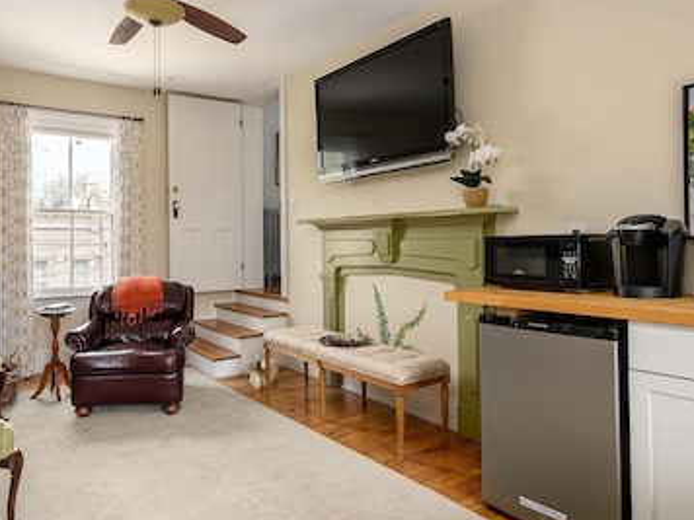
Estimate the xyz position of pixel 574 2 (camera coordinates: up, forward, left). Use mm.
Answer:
(1328, 2821, -1134)

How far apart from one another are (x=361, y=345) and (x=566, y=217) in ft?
4.77

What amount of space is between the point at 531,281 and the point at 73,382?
292cm

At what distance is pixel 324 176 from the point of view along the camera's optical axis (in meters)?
4.27

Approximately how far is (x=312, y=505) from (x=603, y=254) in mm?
1802

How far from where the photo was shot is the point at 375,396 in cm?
407

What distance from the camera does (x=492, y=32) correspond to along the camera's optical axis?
319 cm

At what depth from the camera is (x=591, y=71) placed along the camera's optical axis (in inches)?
110

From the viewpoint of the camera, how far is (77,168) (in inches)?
181

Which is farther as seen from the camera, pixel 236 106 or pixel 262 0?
pixel 236 106

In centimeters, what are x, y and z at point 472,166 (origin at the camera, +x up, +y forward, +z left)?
(56, 321, -72)

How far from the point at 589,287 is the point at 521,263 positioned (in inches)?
11.7

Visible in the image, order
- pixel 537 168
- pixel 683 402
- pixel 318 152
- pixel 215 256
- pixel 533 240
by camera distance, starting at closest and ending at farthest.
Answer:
pixel 683 402
pixel 533 240
pixel 537 168
pixel 318 152
pixel 215 256

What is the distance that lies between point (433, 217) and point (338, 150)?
1.11 metres

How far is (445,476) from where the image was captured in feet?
9.18

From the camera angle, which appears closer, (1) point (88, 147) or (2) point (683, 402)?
(2) point (683, 402)

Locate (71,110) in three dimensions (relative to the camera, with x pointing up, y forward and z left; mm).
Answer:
(1427, 4465, 2627)

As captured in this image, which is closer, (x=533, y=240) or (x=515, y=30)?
(x=533, y=240)

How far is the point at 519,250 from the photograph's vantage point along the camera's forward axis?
2.66 m

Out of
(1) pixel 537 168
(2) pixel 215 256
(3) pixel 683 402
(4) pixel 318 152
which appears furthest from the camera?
(2) pixel 215 256

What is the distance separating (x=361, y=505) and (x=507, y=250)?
1398 mm

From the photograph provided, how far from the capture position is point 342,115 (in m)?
4.02

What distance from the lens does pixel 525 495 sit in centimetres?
233
